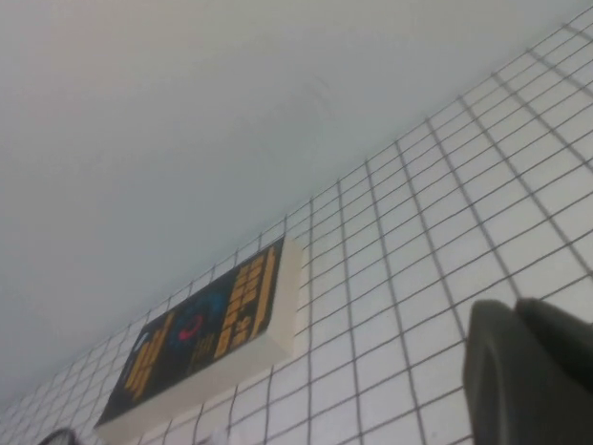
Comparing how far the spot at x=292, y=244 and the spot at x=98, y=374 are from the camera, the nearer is the spot at x=292, y=244.
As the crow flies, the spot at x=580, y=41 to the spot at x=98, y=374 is 0.73 meters.
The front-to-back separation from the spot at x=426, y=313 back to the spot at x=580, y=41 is 0.17 meters.
